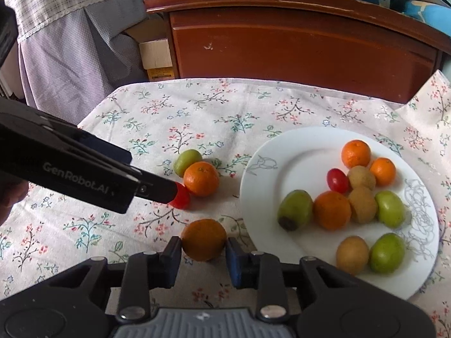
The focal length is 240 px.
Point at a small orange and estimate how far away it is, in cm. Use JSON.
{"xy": [203, 239], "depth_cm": 13.5}
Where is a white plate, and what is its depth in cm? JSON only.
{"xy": [298, 153], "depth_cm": 23.1}
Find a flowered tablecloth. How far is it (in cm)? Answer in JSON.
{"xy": [237, 111], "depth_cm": 31.2}
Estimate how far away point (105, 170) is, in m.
0.111
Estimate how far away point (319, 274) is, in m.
0.077
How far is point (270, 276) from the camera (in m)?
0.076
